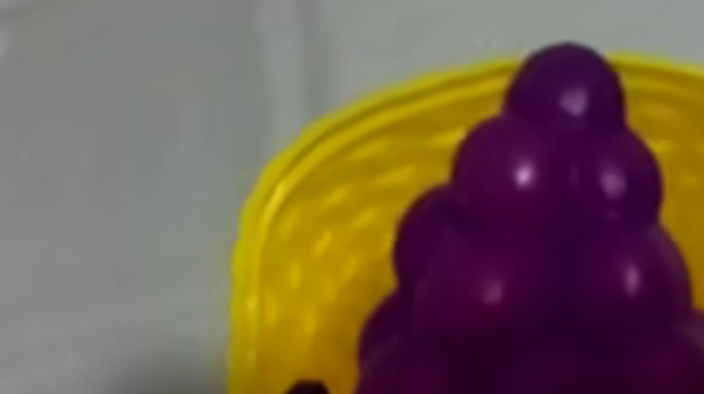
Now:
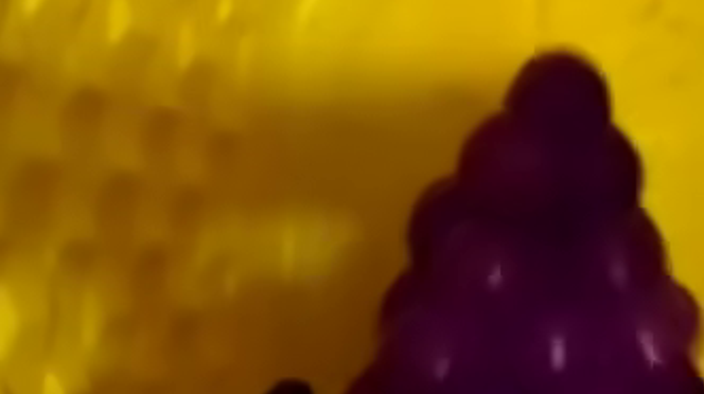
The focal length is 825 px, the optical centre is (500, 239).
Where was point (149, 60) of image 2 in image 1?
[328, 368]
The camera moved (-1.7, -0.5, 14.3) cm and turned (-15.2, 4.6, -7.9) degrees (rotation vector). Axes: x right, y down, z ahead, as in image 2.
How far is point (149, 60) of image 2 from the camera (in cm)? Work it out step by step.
Same point in image 1: (328, 368)
Lens distortion: too large to triangulate
Estimated depth ≈ 16.0 cm
